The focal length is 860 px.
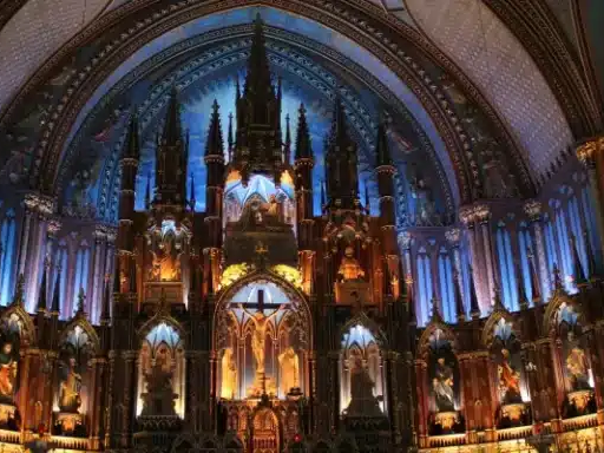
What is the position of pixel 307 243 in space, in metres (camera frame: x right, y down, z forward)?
(0.18, 0.57, 28.80)

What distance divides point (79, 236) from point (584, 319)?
670 inches

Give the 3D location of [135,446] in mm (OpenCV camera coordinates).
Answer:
(-4941, 6514, 25357)

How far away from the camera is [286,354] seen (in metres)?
27.9

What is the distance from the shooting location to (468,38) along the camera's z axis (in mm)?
31000

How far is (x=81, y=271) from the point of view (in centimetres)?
2988

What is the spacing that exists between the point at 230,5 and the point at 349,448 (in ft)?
57.7

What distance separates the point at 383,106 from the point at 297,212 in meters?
7.38

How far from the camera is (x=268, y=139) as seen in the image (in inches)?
1214

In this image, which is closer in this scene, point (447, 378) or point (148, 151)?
point (447, 378)

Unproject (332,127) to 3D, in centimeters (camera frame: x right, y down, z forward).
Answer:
(114, -374, 3280)

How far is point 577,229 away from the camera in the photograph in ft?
91.7

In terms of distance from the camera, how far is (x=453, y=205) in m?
32.0

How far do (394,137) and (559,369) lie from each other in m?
11.8

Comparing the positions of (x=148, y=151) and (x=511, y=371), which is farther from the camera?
(x=148, y=151)

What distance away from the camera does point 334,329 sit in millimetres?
27499

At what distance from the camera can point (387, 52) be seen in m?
32.9

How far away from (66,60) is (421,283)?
1513cm

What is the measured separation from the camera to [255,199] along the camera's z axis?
3076 centimetres

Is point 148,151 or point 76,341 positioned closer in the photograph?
point 76,341

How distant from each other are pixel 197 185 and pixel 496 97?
11.6 m
